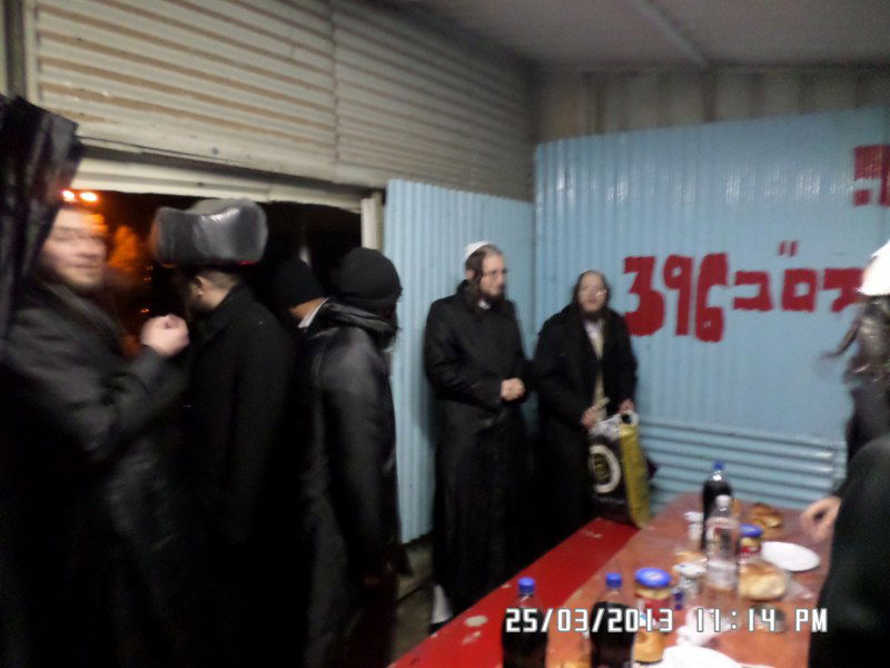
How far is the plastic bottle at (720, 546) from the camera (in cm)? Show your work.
Edges: (722, 495), (722, 610)
True size ~ 32.4 cm
Size in pixels = 610 - 495 = 115 px
Focal length ~ 640 px
Depth = focal length * true size / size in pixels = 640 * 32.4 / 115 = 180.3 cm
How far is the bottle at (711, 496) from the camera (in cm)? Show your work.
Edges: (718, 461), (702, 549)
True size ~ 30.1 cm
Size in pixels = sqrt((718 - 702)**2 + (549 - 461)**2) = 89 px
Depth = focal length * true size / size in pixels = 640 * 30.1 / 89 = 216.4 cm
